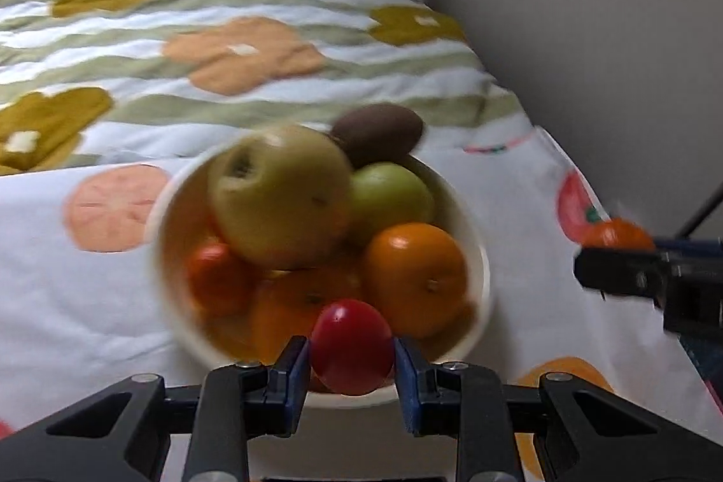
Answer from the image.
Please give distance of the green apple at (x=282, y=184) from the bowl at (x=179, y=230).
A. 0.020m
B. 0.095m
C. 0.044m
D. 0.009m
Answer: B.
How far is the flowered quilt at (x=126, y=63) from the red fruit at (x=352, y=339)?
A. 0.367m
B. 0.534m
C. 0.777m
Answer: C.
Quick check: width of the green apple at (x=282, y=184)?
A. 0.108m
B. 0.167m
C. 0.046m
D. 0.071m
Answer: D.
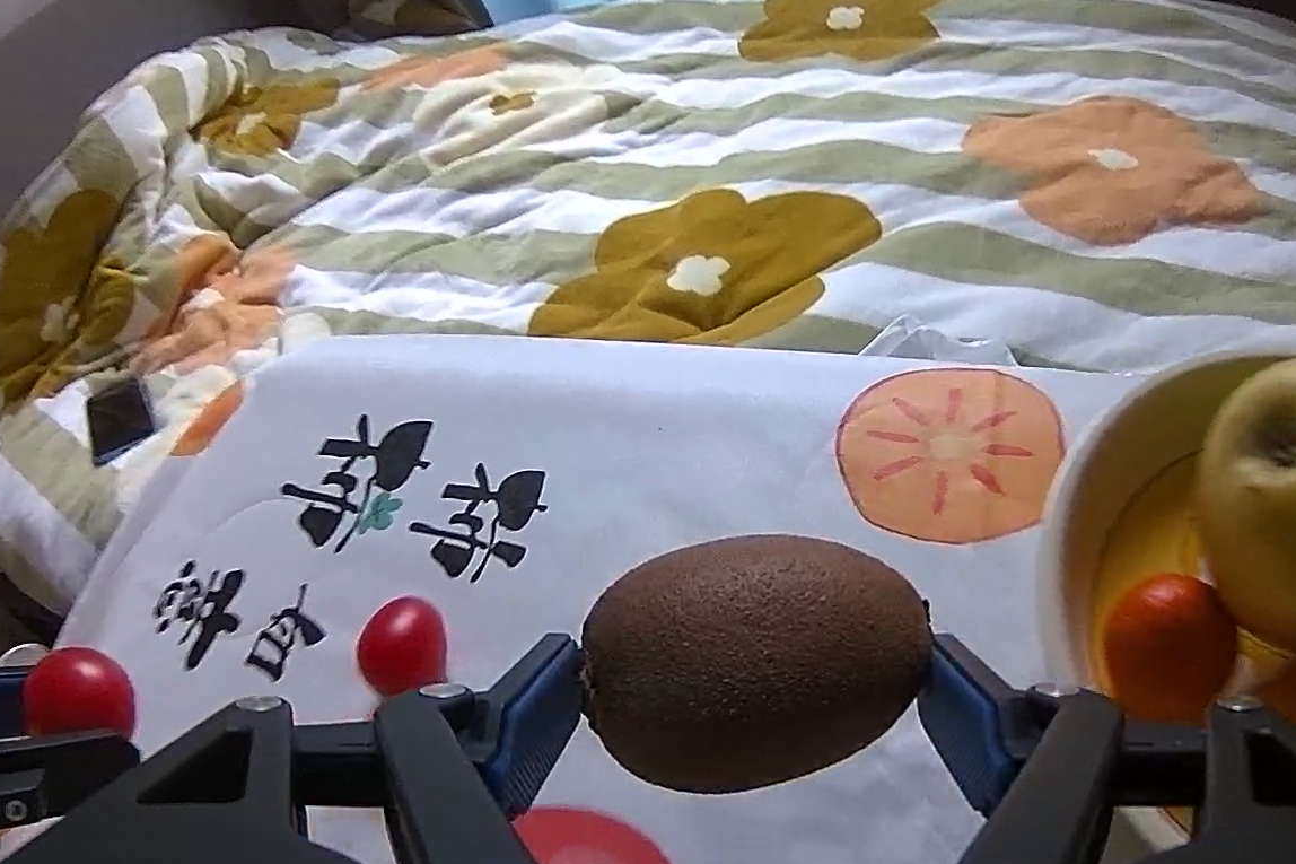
Please give distance of the soft quilted blanket at (x=1117, y=181) from the bowl at (x=1117, y=523).
A. 0.581m
B. 0.411m
Answer: A.
Quick check: width of the kiwi?
A. 0.116m
B. 0.055m
C. 0.026m
Answer: B.
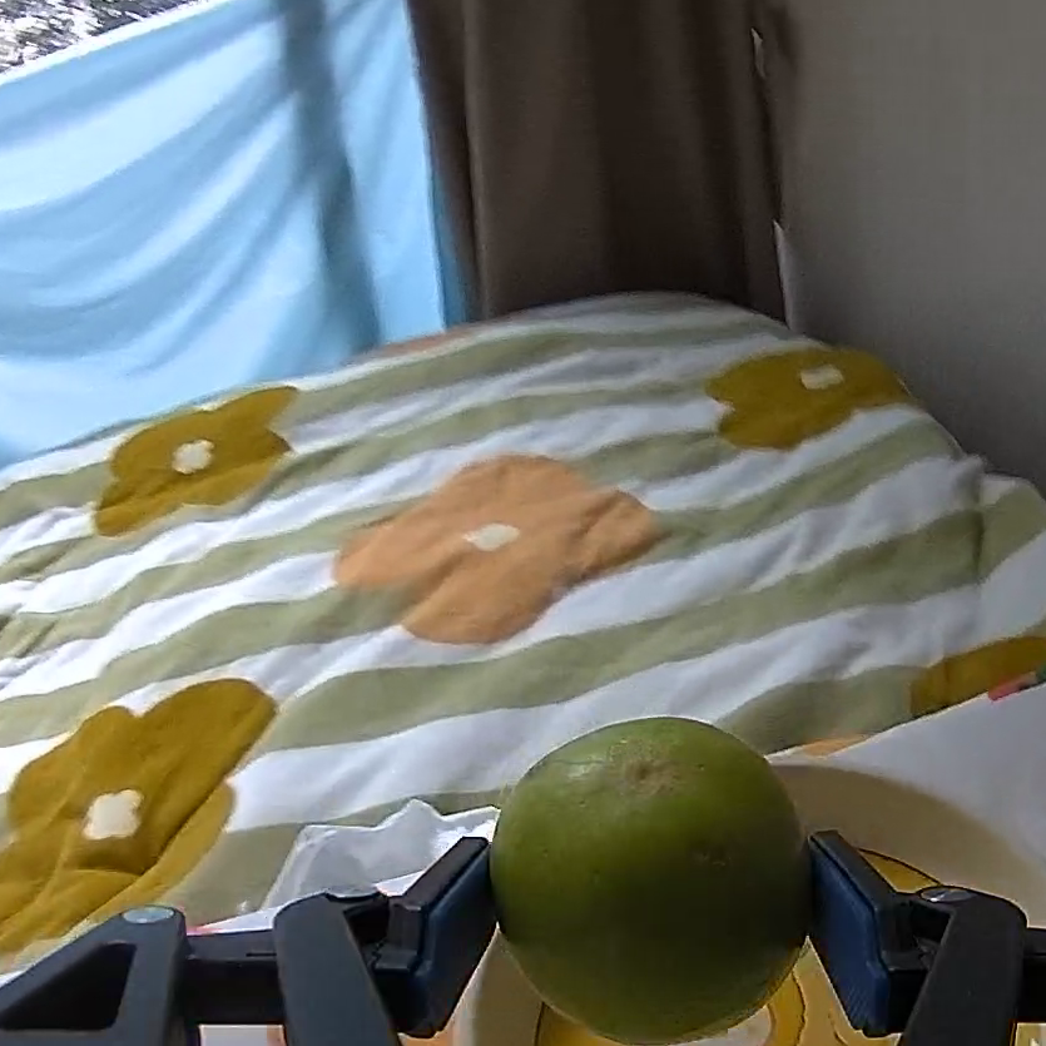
Please give distance of the smaller round green fruit at (x=650, y=863) from the flowered quilt at (x=93, y=688).
A. 1.897m
B. 0.806m
C. 1.236m
D. 0.525m
Answer: B.
Quick check: width of the smaller round green fruit at (x=650, y=863)?
A. 0.010m
B. 0.093m
C. 0.045m
D. 0.021m
Answer: C.
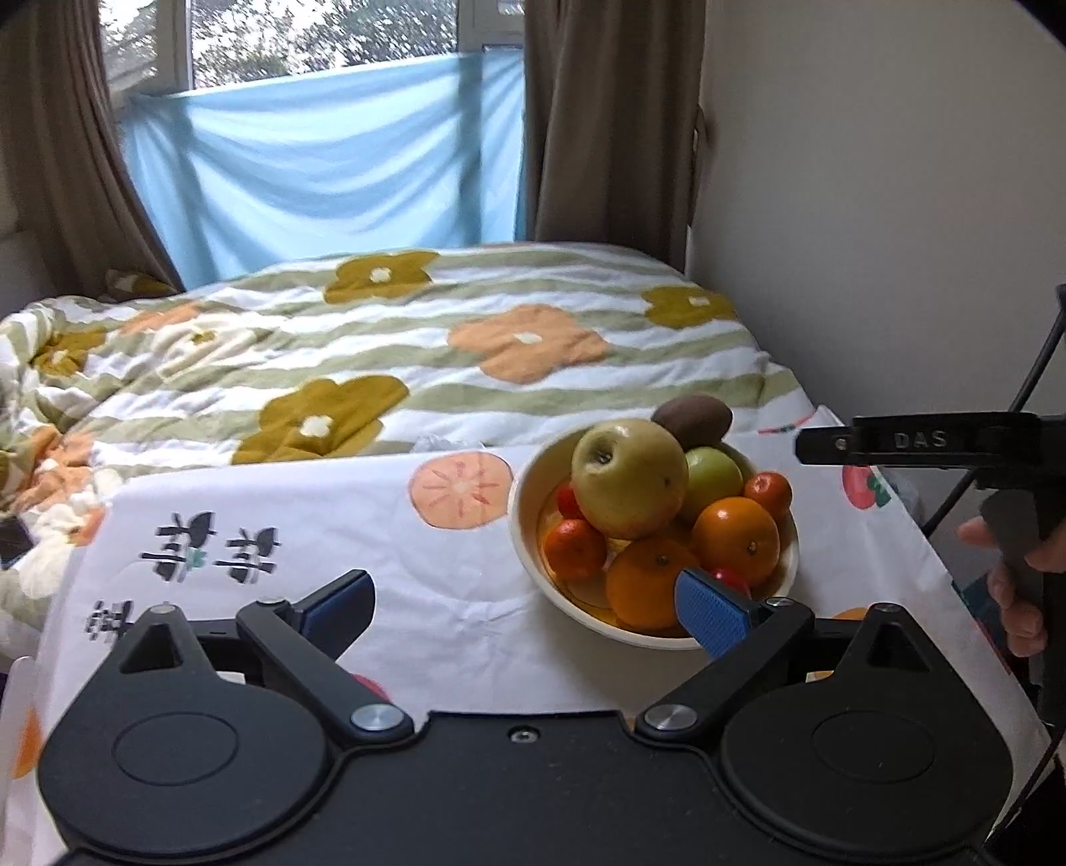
Please give distance of the cloth at (x=257, y=176) from the flowered quilt at (x=516, y=344).
A. 0.283m
B. 2.225m
C. 1.119m
D. 0.562m
Answer: C.
